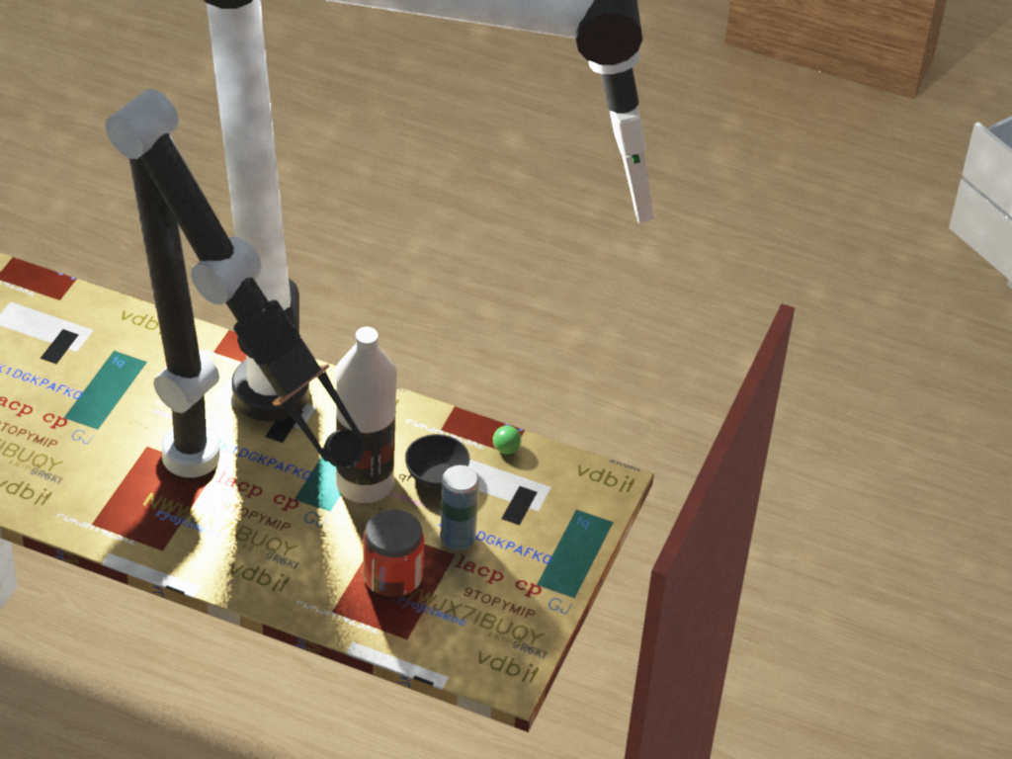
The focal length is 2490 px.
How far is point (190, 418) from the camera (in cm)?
364.4
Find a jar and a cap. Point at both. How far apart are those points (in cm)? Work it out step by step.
Jar: pixel (392, 552), depth ≈ 350.5 cm
Cap: pixel (344, 448), depth ≈ 348.0 cm
Offset across the image ≈ 16.2 cm
Depth offset = 350.5 − 348.0 = 2.5 cm
Distance = √(offset across the image² + depth offset²) = √(16.2² + 2.5²) = 16.4 cm
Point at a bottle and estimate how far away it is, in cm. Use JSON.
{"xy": [371, 416], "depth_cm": 356.2}
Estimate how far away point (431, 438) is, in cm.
374.8
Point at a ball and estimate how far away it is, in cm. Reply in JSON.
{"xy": [507, 440], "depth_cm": 374.8}
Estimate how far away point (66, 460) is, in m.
3.73
